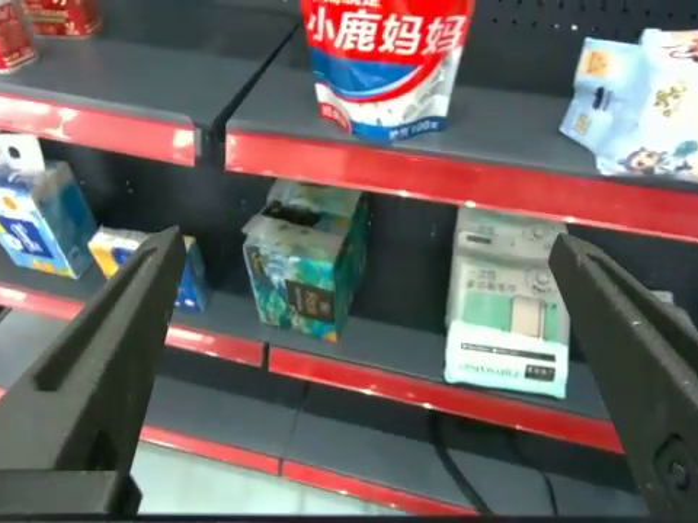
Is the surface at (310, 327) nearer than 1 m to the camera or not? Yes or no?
yes
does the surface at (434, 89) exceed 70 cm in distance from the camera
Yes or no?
no
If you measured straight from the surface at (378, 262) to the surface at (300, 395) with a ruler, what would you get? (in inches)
About 14.4 in apart.
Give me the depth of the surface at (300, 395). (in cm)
Approximately 101.0 cm.
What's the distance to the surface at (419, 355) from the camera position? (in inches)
Maybe 28.4 in.
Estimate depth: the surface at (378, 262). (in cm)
Maybe 83.8 cm.
